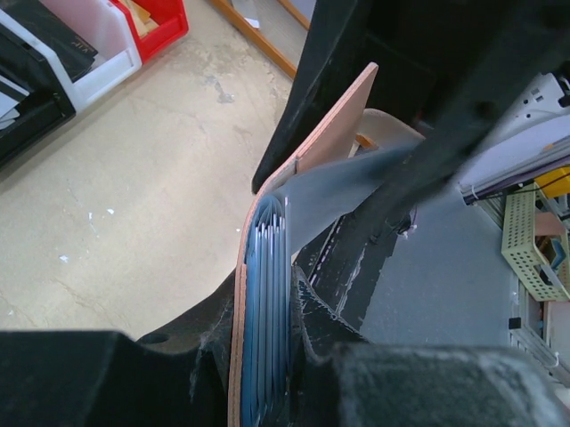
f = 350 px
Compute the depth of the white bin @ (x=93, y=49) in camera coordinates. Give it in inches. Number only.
17.3

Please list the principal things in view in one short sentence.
A black gripper, a pinkish folder-like item with bluish translucent sheets, red, white and black trays, and a pale perforated basket are in view.

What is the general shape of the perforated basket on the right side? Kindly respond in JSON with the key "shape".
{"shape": "rectangular"}

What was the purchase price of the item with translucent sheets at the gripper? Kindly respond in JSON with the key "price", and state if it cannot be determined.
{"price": "cannot be determined from the photo"}

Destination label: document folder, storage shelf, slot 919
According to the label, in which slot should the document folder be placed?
Slot 919

